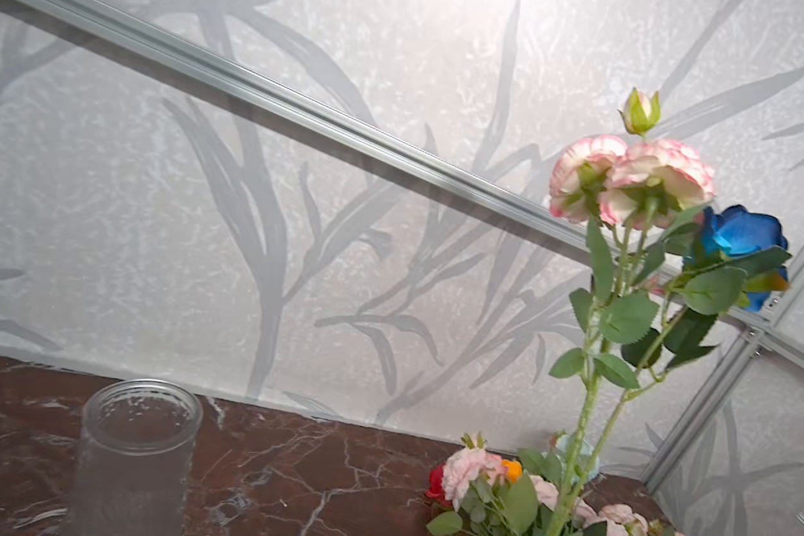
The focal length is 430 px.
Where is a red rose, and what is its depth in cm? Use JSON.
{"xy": [435, 492], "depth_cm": 60.5}
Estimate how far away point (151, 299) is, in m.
0.571
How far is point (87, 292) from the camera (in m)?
0.550
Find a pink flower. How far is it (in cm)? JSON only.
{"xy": [657, 162], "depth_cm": 29.7}
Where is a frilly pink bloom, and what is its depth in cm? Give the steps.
Position in the image: (469, 463)
Edges: (444, 491), (489, 453)
Size in pixels = sqrt((489 - 444)**2 + (491 - 453)**2) = 59 px
Physical size ~ 7.4 cm
Distance from the camera = focal length * physical size / size in pixels = 430 * 7.4 / 59 = 53.9 cm
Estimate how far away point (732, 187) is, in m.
0.683
